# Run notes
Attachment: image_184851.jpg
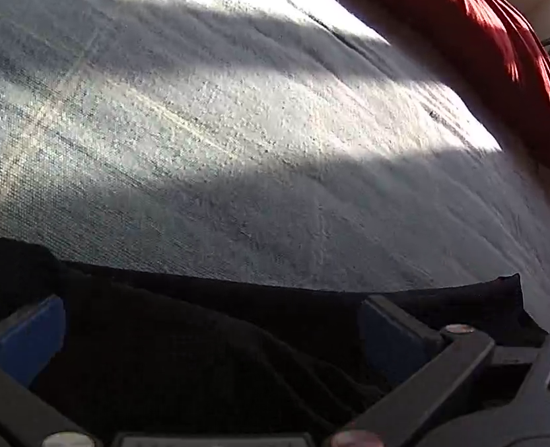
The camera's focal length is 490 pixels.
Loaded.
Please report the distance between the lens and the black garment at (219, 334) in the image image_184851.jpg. 189 mm
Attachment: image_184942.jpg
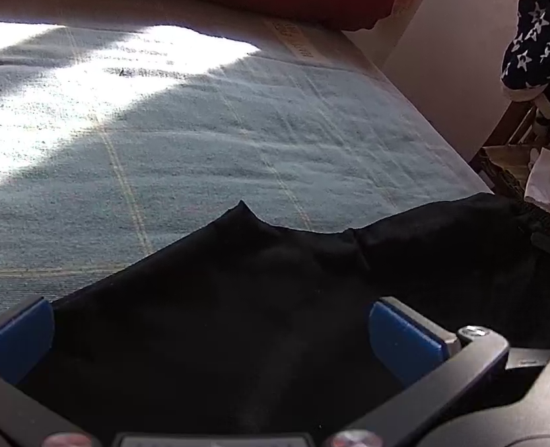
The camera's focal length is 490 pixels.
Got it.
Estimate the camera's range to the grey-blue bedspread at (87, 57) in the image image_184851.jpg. 227 mm
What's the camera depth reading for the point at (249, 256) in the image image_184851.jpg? 236 mm
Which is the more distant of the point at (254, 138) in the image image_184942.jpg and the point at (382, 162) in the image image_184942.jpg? the point at (382, 162) in the image image_184942.jpg
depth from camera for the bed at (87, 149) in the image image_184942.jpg 394 mm
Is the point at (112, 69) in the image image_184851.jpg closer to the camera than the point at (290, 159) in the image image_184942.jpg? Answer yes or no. yes
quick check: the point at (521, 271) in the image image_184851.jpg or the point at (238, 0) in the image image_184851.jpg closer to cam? the point at (238, 0) in the image image_184851.jpg
